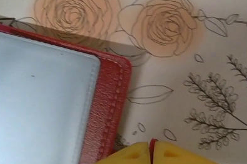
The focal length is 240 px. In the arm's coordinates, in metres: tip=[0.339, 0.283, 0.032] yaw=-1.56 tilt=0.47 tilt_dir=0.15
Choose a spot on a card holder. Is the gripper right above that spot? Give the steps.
Card holder: pixel (109, 99)
Spot straight below the gripper: (153, 141)
Offset right in the picture ≈ -0.018 m
Offset up in the picture ≈ 0.019 m
Picture right, in the arm's axes = (cos(yaw), sin(yaw)) = (cos(-1.56), sin(-1.56)) = (0.011, -1.000)
Picture up, in the arm's axes = (-sin(yaw), cos(yaw)) = (1.000, 0.011)
Move = offset right × picture right + offset up × picture up = -0.018 × (0.011, -1.000) + 0.019 × (1.000, 0.011) = (0.019, 0.018) m
Target = tip + move = (0.339, 0.283) + (0.019, 0.018) = (0.358, 0.301) m
Length of the move = √(0.019² + 0.018²) = 0.026 m
Lined up (within 0.02 m)? 0.026 ≥ 0.02, so no
